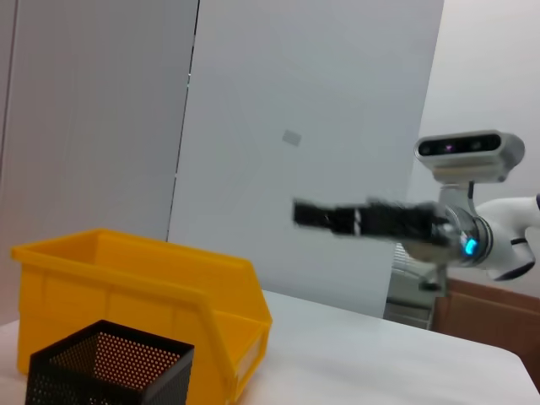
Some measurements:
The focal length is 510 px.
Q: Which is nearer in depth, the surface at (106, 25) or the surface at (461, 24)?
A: The surface at (106, 25).
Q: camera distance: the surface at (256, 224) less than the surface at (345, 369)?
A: No.
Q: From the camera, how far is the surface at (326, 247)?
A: 88.8cm.
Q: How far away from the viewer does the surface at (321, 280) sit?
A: 89.7cm.
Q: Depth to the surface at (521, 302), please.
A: 262.1cm.
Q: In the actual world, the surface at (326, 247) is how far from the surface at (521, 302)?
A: 214.4cm.
